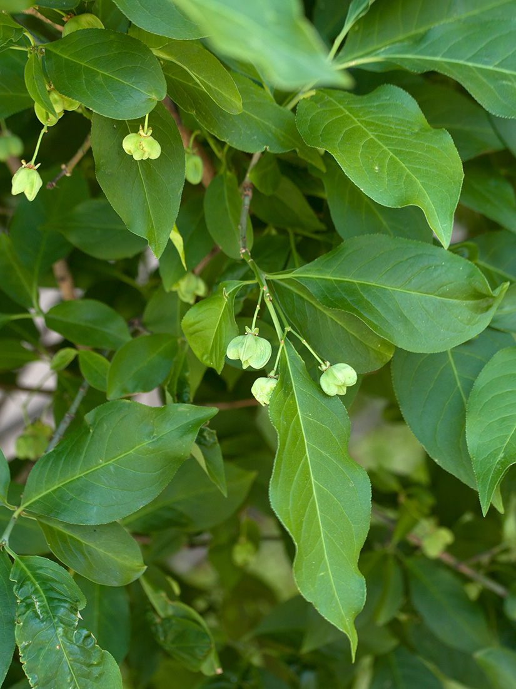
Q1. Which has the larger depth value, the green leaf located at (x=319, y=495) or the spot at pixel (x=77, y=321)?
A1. spot at pixel (x=77, y=321)

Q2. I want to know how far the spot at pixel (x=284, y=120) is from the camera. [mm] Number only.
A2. 292

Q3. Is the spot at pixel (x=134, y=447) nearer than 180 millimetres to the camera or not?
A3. no

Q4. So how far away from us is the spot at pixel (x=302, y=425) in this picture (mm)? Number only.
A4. 281

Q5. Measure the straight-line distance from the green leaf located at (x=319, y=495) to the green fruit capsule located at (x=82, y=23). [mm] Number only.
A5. 168

